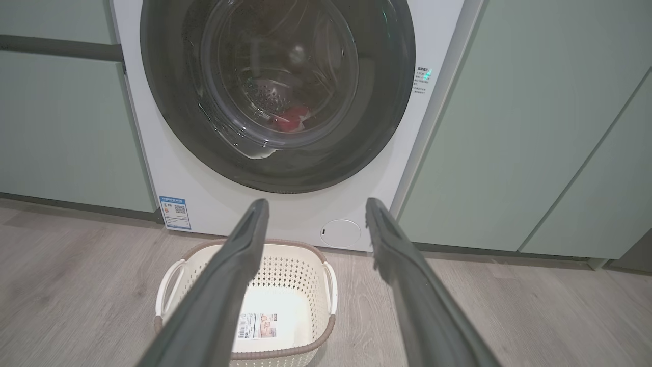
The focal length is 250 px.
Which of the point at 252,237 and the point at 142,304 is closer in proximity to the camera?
the point at 252,237

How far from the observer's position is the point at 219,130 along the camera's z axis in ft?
1.750

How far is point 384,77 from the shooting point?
44.7 cm

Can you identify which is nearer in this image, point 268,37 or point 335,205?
point 268,37

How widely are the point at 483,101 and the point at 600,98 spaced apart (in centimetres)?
27.0

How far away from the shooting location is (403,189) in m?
0.649

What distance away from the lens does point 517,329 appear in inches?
24.74

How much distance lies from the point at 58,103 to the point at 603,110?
1200mm

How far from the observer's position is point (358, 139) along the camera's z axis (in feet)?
1.675

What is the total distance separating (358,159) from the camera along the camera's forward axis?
52.9 cm

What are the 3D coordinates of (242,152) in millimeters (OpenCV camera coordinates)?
(-179, -51, 547)

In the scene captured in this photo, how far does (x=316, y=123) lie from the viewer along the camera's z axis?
0.552 metres

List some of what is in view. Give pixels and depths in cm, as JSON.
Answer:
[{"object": "clothes", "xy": [290, 118], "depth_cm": 56.0}]

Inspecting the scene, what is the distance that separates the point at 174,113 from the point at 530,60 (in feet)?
2.296

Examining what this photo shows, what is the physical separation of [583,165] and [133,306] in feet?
3.719

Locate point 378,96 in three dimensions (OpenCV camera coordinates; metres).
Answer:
(0.099, -0.146, 0.464)

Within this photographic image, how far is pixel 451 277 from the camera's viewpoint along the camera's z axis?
0.751 meters

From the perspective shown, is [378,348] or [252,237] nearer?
[252,237]
